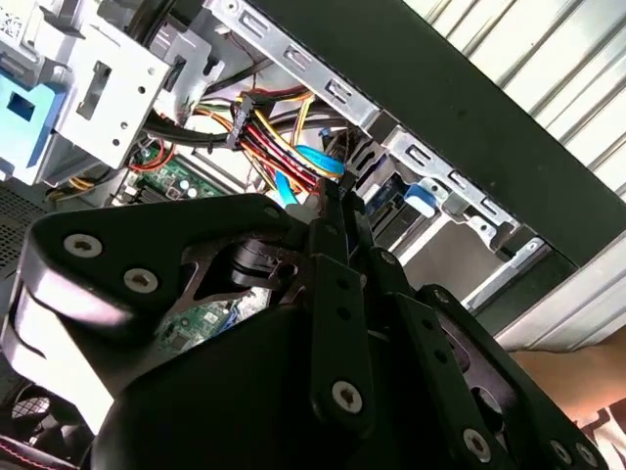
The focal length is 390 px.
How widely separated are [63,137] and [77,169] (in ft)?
0.11

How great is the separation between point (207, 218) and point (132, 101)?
0.383 ft

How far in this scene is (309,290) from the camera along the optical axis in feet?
0.29

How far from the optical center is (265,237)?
0.11m

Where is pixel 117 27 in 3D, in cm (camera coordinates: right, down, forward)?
(-8.6, -9.1, 17.0)

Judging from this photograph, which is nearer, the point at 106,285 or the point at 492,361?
the point at 106,285

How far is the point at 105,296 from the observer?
0.210 feet

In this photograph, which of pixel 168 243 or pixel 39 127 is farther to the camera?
pixel 39 127

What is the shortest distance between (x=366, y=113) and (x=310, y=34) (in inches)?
1.58

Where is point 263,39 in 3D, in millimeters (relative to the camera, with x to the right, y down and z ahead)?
(-20, -80, 159)

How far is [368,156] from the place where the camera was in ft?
0.87

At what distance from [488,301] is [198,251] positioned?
0.17 m

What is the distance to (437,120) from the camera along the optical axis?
0.17 m

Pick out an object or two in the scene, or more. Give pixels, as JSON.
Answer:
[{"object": "blue cable", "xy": [318, 162]}]

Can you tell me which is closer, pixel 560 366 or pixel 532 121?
pixel 532 121

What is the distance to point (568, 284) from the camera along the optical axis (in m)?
0.40

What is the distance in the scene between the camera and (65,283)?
6.4cm

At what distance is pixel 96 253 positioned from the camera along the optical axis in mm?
70
